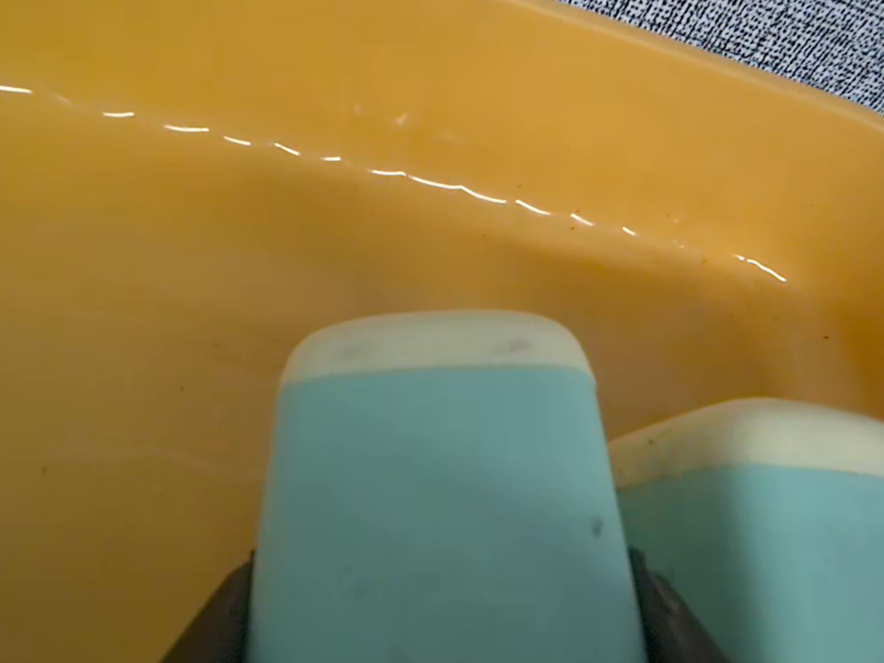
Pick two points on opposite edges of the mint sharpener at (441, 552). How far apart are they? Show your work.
Real size ≈ 4.6 cm
Opposite edges: (256, 552), (627, 552)
Size in the image = 627 - 256 = 371 px
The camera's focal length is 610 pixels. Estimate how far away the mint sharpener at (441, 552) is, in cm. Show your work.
Depth = focal length * real size / size in the image = 610 * 4.6 / 371 = 7.6 cm
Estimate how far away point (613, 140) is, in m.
0.21
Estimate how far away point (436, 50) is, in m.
0.18
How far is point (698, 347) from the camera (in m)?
0.22
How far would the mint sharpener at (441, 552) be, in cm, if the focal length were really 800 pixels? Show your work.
Depth = focal length * real size / size in the image = 800 * 4.6 / 371 = 9.9 cm
